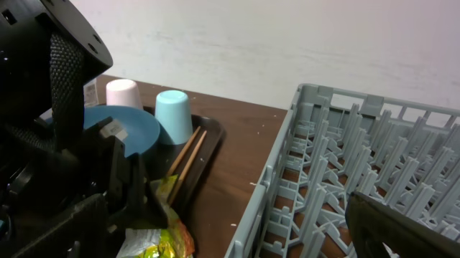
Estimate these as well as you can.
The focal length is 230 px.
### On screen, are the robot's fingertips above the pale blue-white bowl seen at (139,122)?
No

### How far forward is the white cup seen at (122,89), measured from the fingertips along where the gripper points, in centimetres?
36 cm

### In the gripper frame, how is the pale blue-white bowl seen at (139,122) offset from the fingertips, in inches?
6 in to the left; 4 in down; 13 in forward

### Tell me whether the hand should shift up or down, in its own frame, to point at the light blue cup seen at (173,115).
Down

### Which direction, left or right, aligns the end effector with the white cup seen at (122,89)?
Left

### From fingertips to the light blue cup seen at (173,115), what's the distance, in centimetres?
33 cm

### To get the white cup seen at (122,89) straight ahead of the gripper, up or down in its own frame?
Down

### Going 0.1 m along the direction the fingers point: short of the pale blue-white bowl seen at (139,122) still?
Yes

